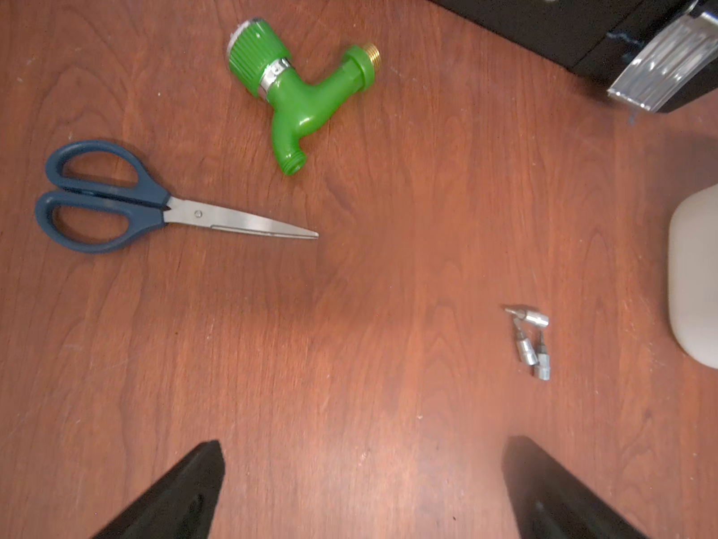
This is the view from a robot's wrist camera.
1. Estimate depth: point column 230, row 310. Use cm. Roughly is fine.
~20 centimeters
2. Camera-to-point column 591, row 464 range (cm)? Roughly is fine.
~23 centimeters
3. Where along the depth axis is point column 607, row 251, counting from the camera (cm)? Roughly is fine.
~26 centimeters
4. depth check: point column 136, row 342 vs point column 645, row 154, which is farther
point column 645, row 154
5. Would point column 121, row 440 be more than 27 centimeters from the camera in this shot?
no
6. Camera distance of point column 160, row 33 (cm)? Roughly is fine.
~22 centimeters
